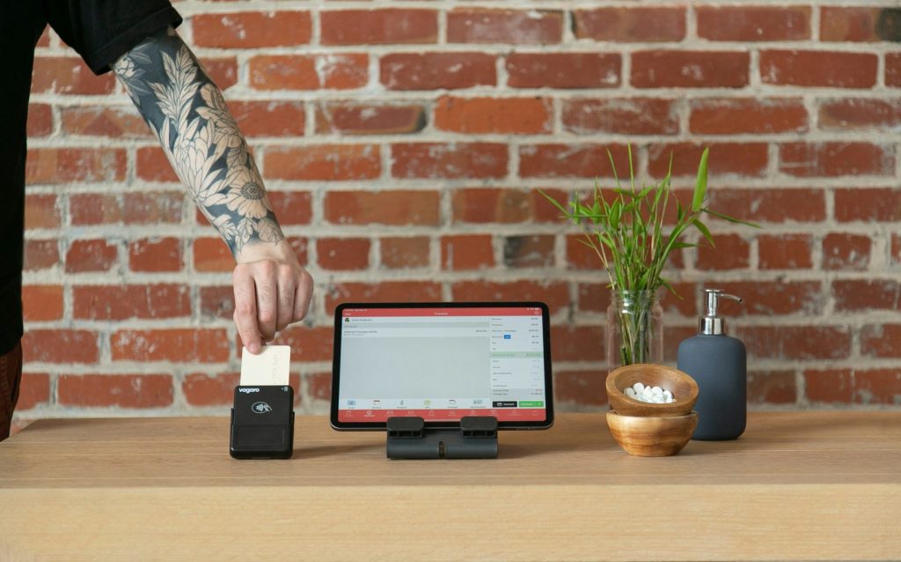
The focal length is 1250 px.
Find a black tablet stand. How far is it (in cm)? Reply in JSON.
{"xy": [443, 439], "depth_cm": 144.8}
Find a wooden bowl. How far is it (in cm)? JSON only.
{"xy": [651, 379], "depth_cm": 148.6}
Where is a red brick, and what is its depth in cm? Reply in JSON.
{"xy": [753, 23], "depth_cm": 189.4}
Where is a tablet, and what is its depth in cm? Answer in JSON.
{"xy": [442, 364], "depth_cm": 150.9}
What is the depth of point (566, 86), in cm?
189.7
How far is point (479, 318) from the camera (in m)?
1.529
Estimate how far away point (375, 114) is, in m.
1.902
